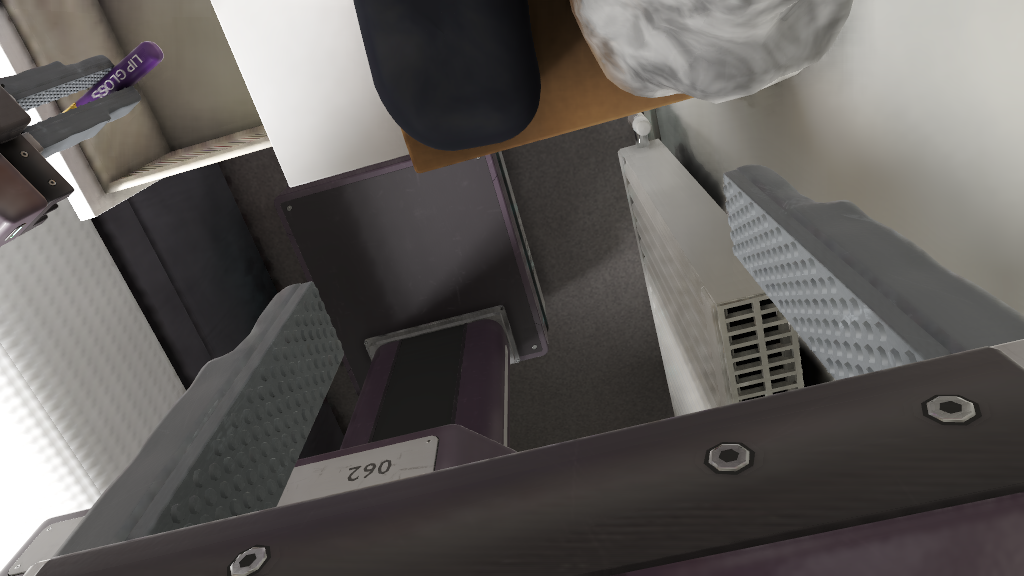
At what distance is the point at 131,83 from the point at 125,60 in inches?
0.64

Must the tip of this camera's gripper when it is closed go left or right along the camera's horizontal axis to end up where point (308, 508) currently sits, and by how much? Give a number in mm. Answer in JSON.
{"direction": "left", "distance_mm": 26}

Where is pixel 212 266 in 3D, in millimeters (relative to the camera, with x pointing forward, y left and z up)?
(1258, 547, 39)

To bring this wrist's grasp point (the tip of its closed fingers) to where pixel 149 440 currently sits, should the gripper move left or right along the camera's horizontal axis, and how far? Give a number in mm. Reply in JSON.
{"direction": "left", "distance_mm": 70}

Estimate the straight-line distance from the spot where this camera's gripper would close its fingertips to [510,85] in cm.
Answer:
22.2

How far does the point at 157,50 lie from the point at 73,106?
0.077 metres

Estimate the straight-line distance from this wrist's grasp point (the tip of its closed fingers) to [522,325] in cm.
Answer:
111.2

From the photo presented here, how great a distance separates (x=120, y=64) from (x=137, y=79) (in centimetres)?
1.4

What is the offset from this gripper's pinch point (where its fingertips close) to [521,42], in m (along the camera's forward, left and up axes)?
(0.190, -0.002, 0.129)

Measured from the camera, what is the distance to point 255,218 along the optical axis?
1.462 meters

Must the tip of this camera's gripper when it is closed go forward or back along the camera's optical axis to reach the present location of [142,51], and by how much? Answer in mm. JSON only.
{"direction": "forward", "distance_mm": 297}

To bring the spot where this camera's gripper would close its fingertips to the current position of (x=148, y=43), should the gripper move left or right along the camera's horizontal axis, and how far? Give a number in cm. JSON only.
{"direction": "left", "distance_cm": 25.9}

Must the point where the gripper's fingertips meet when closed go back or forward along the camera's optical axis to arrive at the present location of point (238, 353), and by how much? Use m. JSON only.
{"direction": "back", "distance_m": 0.034}

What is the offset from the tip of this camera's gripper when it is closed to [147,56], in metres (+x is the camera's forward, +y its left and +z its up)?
(0.298, 0.259, 0.157)

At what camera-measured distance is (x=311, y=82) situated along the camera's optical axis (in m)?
0.544

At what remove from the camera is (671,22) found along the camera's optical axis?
288 millimetres

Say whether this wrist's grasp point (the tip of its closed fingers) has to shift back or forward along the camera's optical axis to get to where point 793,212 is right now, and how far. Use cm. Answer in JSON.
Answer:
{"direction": "back", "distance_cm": 4.7}

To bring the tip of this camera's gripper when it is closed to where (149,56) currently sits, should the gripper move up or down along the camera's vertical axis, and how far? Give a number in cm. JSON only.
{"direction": "up", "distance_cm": 15.7}

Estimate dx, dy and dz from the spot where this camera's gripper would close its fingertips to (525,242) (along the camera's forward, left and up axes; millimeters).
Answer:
(1203, -24, 86)

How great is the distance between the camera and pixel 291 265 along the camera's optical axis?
150.6cm
